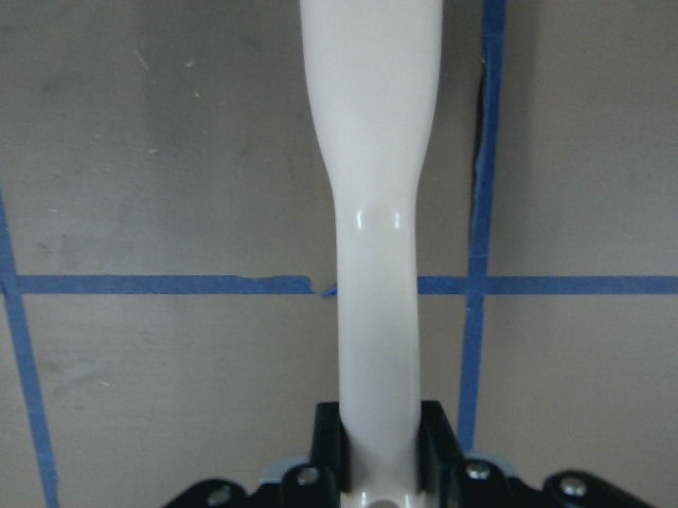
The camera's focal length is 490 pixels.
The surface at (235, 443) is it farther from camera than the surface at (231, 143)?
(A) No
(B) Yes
B
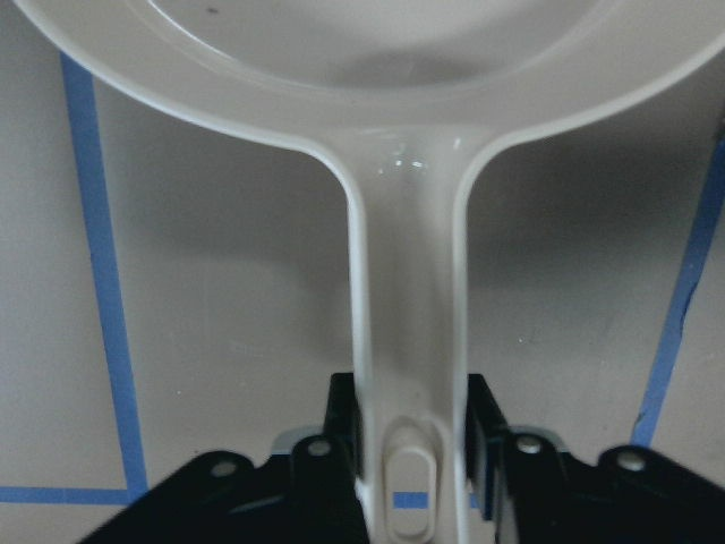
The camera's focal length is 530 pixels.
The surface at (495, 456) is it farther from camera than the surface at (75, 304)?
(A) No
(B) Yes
A
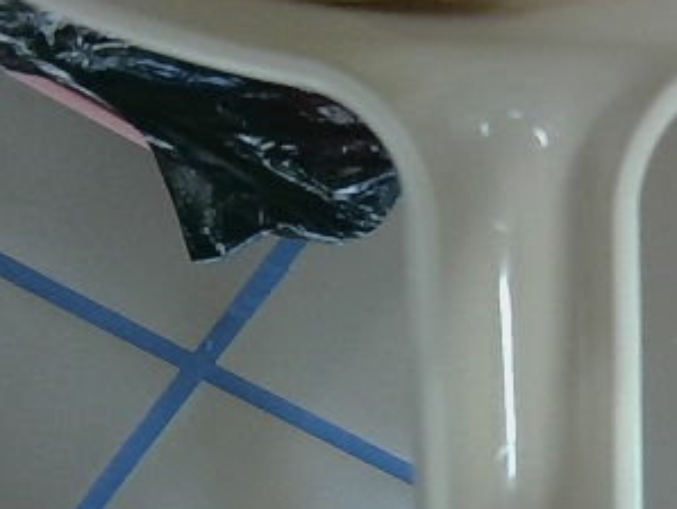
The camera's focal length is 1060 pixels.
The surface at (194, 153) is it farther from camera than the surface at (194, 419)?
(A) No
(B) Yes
A
